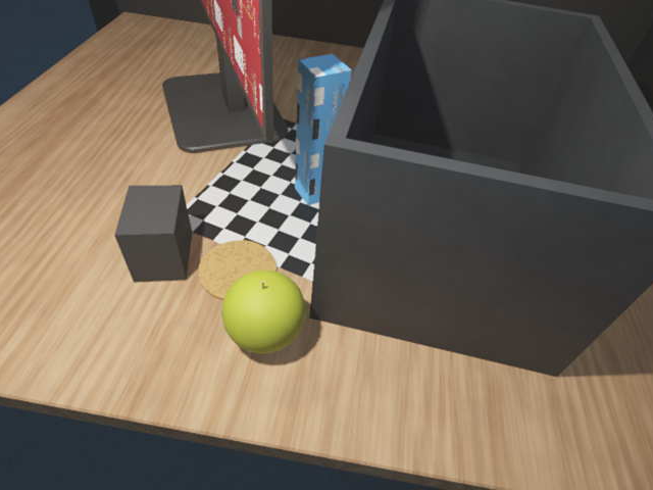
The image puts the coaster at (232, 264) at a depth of 50.1 centimetres.
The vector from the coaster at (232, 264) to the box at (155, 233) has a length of 9.9 centimetres.
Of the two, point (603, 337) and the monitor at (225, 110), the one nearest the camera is point (603, 337).
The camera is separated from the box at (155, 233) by 42.9 centimetres.
